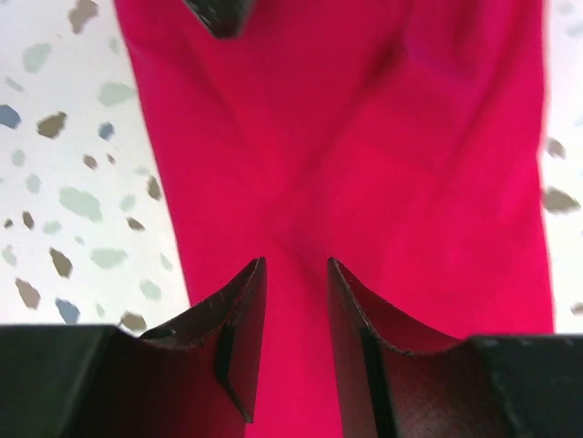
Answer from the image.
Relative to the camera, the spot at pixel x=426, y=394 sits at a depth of 0.044 m.
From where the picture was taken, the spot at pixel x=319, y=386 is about 0.233 m away.
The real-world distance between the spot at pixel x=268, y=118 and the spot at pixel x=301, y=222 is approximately 0.060 m.
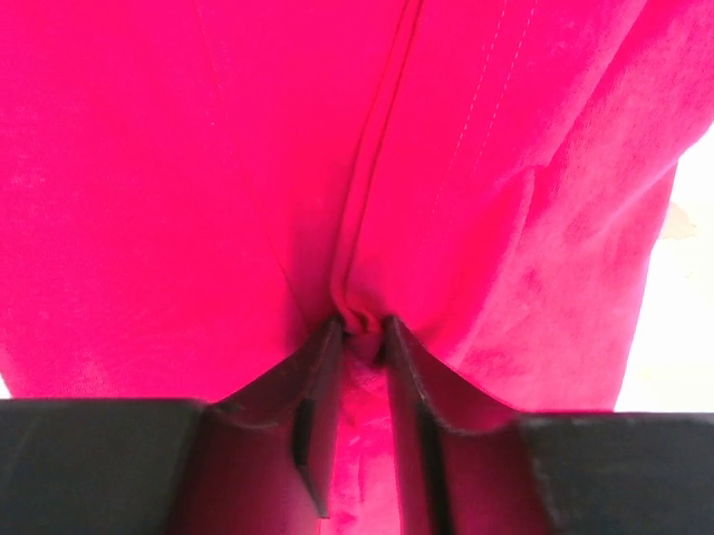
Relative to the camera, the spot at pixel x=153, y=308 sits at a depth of 0.131 m.
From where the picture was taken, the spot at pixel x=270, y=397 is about 0.080 m away.
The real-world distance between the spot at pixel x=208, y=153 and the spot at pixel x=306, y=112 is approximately 0.028 m.
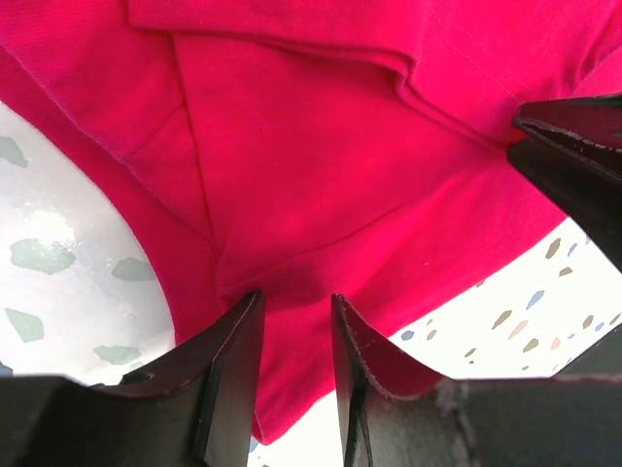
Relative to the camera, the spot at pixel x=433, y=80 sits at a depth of 0.128 m.
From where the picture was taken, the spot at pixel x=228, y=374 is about 0.083 m away.
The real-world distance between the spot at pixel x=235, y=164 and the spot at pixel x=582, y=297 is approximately 0.315 m.
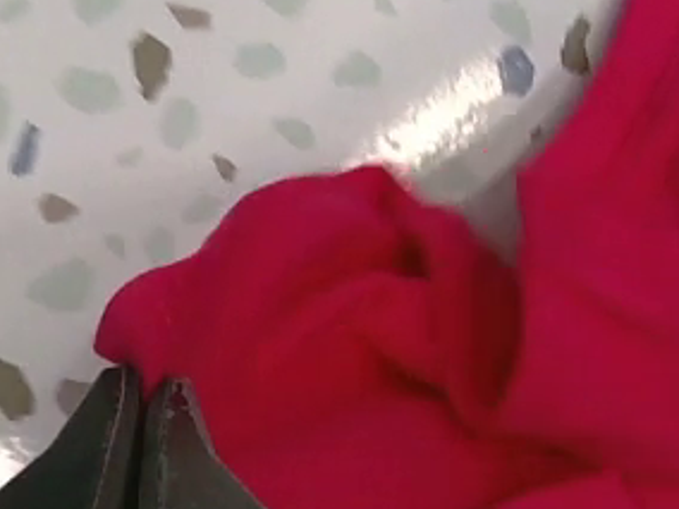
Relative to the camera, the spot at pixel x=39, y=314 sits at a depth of 0.263 m.
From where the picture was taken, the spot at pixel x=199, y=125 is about 0.280 m away.
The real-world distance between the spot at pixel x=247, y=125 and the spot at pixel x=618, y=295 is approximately 0.115 m.
